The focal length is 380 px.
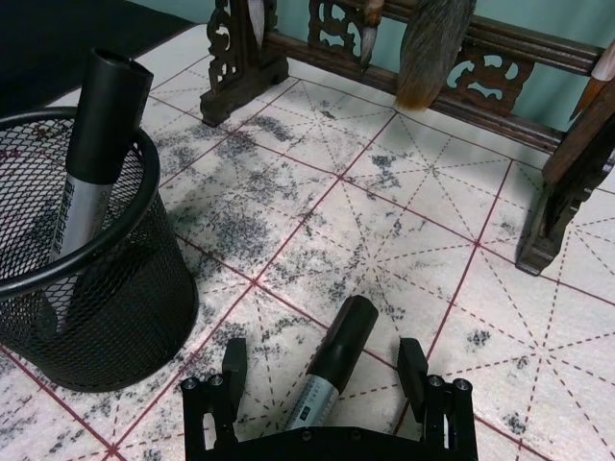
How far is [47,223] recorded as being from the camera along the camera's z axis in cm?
22.3

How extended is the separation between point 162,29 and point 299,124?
224mm

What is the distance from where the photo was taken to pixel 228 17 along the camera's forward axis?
0.872ft

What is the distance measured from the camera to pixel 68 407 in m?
0.170

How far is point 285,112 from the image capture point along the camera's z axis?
317mm

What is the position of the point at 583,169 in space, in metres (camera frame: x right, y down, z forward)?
(0.150, -0.033, 0.201)

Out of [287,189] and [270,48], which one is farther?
[270,48]

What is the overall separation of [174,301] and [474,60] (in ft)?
0.677

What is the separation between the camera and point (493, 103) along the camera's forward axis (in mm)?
221

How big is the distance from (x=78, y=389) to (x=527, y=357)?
0.217 metres

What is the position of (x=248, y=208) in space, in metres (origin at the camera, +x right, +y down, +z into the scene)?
(-0.037, -0.014, 0.248)

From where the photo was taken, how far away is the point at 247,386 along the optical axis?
18.0 centimetres

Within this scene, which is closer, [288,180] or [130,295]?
[130,295]

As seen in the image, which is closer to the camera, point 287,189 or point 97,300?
point 97,300

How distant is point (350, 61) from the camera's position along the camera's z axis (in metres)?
0.254

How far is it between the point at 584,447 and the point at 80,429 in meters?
0.222

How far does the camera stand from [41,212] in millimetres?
205

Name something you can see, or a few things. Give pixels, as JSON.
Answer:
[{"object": "water-based marker", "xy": [332, 360]}]
